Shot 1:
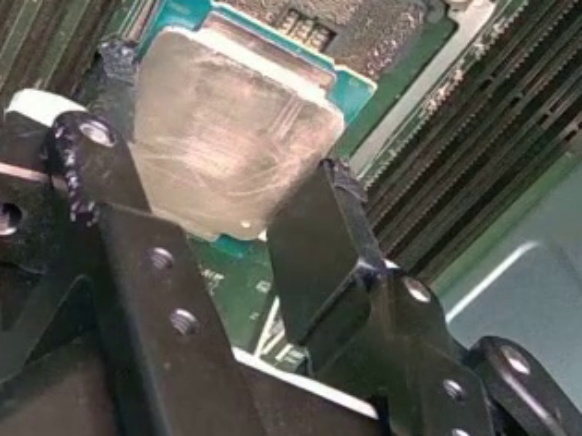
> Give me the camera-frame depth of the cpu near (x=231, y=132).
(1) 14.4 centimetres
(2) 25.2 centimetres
1
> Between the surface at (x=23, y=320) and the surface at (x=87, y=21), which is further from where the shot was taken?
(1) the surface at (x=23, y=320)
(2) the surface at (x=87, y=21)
2
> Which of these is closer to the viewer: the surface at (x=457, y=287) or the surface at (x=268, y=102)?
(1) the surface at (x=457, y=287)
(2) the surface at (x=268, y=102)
2
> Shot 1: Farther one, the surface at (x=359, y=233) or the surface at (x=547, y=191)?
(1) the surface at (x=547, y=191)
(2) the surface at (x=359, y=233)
1
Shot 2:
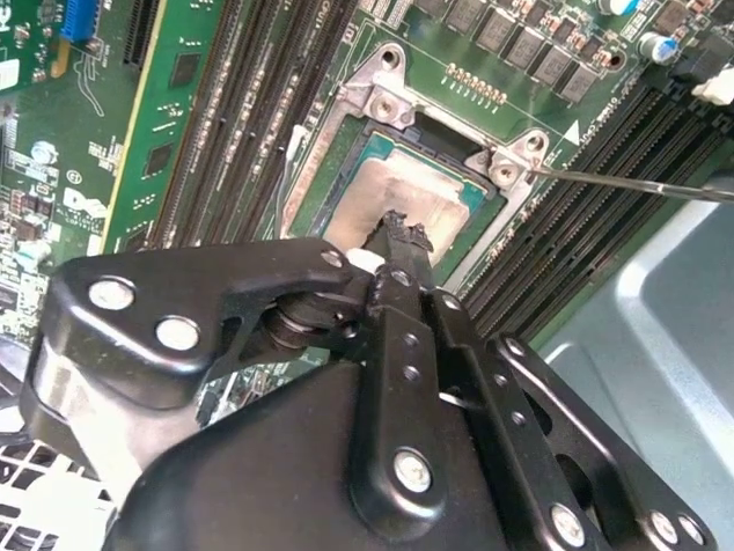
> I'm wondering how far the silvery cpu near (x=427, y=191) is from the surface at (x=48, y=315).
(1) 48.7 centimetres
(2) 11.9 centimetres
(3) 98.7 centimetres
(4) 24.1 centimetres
2
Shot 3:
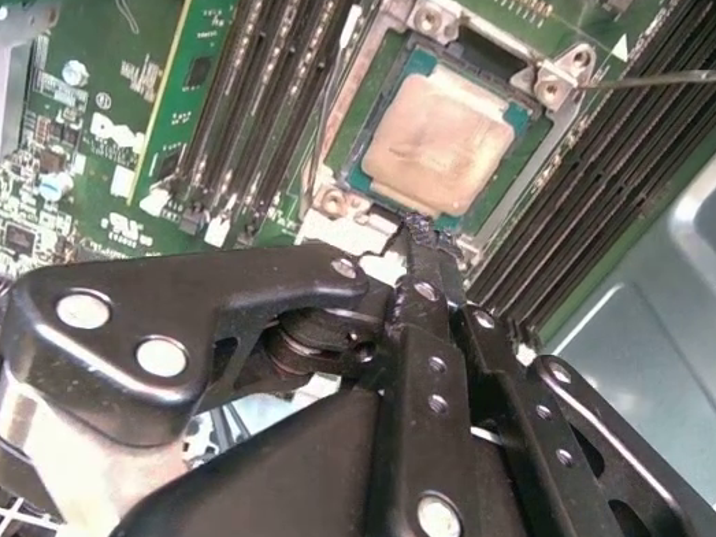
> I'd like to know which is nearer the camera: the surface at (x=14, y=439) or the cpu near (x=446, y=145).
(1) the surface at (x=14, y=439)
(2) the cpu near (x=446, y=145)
1
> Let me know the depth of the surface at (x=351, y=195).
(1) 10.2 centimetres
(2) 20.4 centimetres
2
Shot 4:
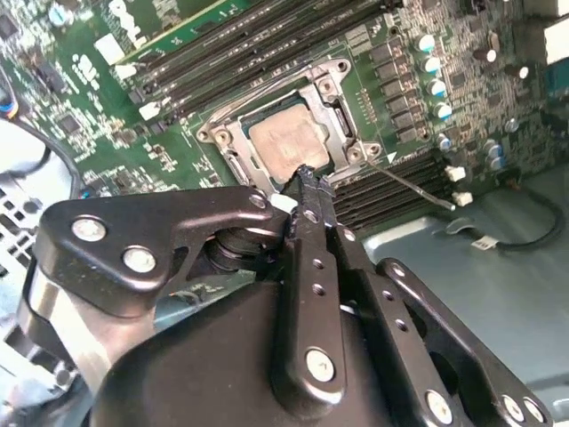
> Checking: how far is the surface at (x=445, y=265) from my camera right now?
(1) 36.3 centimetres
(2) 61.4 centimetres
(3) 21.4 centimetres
3
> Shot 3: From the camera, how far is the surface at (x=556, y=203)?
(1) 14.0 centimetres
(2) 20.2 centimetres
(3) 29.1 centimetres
2
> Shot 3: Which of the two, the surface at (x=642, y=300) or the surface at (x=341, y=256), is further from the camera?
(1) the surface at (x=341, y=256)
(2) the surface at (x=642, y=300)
2
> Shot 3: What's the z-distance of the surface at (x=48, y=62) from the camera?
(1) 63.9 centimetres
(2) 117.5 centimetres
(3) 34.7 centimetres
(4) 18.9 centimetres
4
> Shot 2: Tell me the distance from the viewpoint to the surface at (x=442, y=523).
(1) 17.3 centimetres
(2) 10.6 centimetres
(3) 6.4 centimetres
3
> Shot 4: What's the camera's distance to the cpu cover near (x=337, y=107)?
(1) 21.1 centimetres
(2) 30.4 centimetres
1
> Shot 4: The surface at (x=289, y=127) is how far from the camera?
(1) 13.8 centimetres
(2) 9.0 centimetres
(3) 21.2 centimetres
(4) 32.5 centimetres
3
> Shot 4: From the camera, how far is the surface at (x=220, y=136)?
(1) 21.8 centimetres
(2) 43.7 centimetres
1
